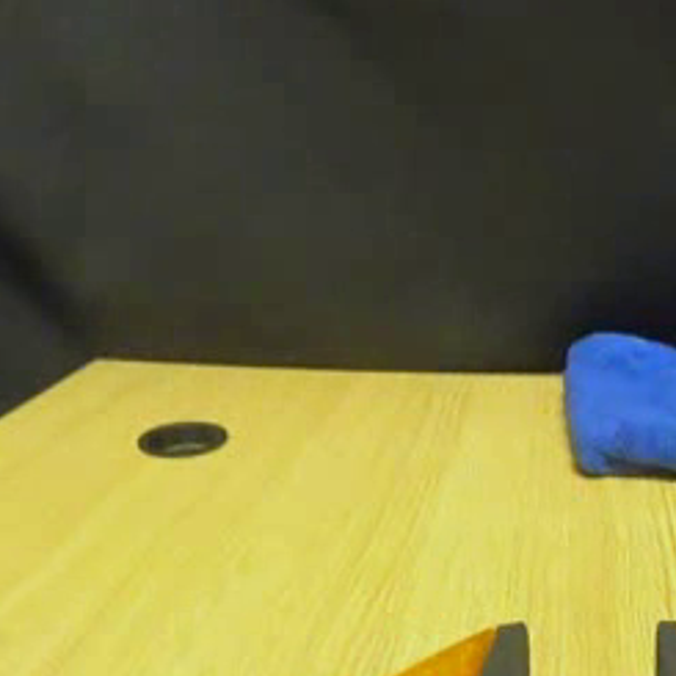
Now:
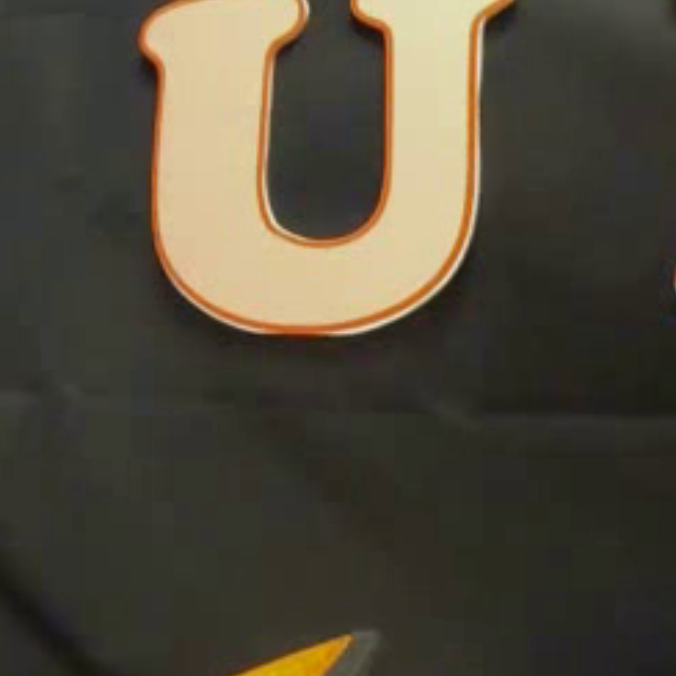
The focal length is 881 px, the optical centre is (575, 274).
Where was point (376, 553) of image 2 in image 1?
[409, 115]
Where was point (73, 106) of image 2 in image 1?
out of view
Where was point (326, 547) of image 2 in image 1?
[350, 112]
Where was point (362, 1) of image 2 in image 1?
out of view
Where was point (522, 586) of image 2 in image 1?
[580, 151]
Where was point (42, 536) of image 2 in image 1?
[9, 143]
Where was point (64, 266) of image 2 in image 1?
out of view
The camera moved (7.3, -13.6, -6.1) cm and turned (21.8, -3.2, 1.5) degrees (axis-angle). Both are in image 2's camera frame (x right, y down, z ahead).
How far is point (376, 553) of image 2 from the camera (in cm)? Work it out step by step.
In image 1: (409, 115)
Lens distortion: too large to triangulate
Depth ≈ 61.5 cm
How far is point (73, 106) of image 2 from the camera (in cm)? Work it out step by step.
In image 1: out of view, so can't triangulate
Depth ≈ 66.6 cm
